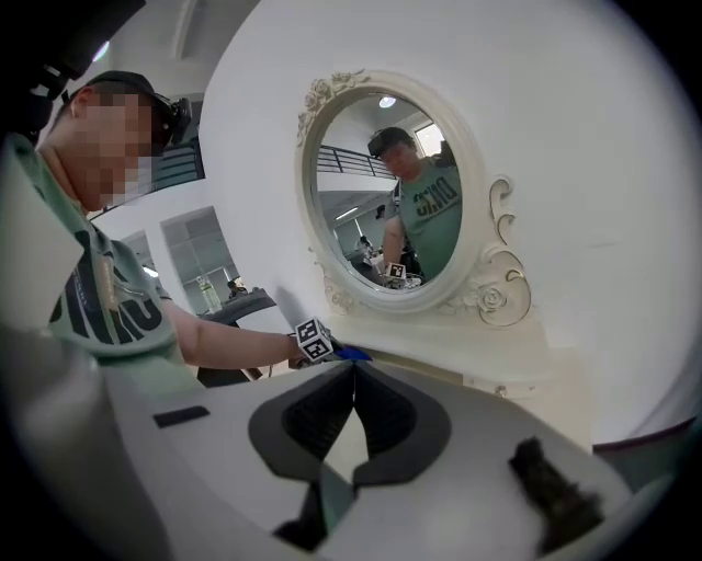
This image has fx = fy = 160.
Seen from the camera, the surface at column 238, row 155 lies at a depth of 81.0 cm.
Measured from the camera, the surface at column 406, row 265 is 45.6 cm away.
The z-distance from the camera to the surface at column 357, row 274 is 58.4 cm.
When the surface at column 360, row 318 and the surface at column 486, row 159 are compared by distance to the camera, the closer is the surface at column 486, row 159.
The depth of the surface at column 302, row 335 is 38.9 cm.
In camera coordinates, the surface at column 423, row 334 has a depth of 41.6 cm.
